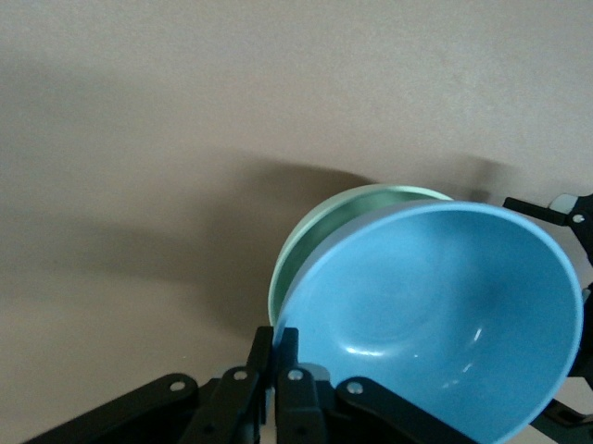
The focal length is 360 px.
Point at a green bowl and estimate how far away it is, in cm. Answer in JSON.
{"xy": [350, 203], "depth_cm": 18.9}
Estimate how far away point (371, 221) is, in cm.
12.8
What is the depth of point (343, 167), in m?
0.231
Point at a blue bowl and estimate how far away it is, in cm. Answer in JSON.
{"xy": [447, 302], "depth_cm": 18.3}
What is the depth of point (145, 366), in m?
0.266
